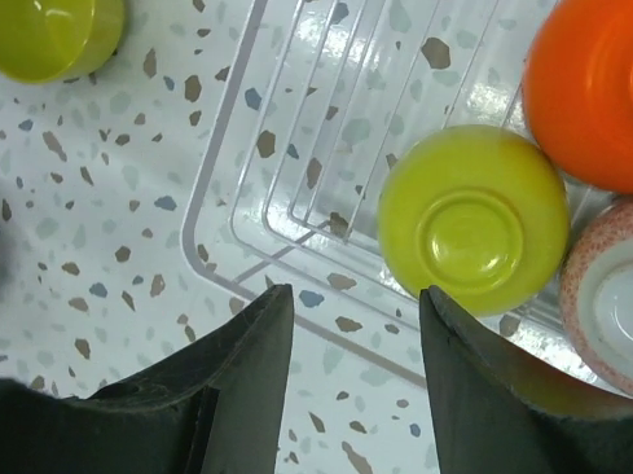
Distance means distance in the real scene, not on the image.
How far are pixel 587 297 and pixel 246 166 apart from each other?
237 mm

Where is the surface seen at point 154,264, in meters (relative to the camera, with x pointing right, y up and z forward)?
(-0.127, -0.022, 0.413)

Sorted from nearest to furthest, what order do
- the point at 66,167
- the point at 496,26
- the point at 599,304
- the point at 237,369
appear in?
the point at 237,369, the point at 599,304, the point at 496,26, the point at 66,167

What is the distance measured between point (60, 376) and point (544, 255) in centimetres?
42.2

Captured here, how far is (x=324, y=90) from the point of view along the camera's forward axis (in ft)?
1.117

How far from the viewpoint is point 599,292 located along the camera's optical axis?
229 millimetres

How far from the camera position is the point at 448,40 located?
306 mm

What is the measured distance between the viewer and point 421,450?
1.151 feet

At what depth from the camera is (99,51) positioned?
365 mm

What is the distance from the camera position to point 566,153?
0.238 m

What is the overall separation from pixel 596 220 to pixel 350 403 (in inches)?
8.21

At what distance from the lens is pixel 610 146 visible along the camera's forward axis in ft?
0.708

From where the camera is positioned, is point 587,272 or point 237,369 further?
point 587,272

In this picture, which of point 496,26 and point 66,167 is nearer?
point 496,26

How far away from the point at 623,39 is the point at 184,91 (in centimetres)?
28.9

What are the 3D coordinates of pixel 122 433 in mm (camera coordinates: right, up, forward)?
(-18, -18, 48)

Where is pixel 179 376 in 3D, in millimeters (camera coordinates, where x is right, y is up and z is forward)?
(-22, -22, 83)

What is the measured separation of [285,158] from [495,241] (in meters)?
0.170

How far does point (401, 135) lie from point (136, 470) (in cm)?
29.4

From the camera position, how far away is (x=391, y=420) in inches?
14.02

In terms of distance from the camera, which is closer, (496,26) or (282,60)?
(496,26)

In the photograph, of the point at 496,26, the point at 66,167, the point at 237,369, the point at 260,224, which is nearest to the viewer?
the point at 237,369

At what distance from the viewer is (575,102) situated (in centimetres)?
21.8
